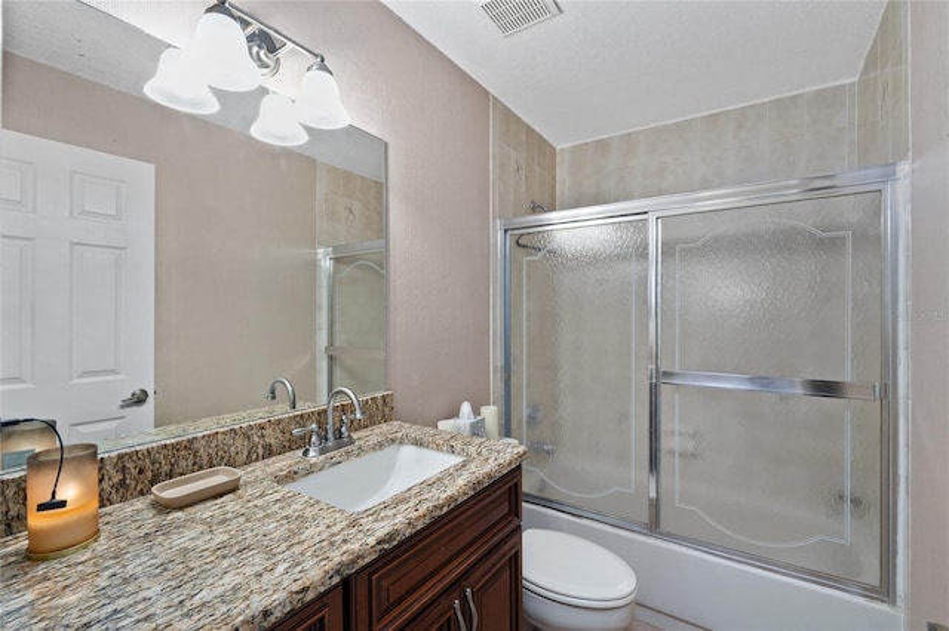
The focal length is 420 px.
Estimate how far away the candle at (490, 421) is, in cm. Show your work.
Endpoints: (489, 404), (490, 438)
True size ≈ 15.1 cm
Apparent size = √((490 − 489)² + (438 − 404)²) = 34 px
Depth = focal length × true size ÷ apparent size = 420 × 15.1 ÷ 34 = 186.5 cm
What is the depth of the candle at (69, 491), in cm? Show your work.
Endpoints: (64, 445), (63, 553)
True size ≈ 17.8 cm
Apparent size = √((64 − 63)² + (553 − 445)²) = 108 px
Depth = focal length × true size ÷ apparent size = 420 × 17.8 ÷ 108 = 69.2 cm
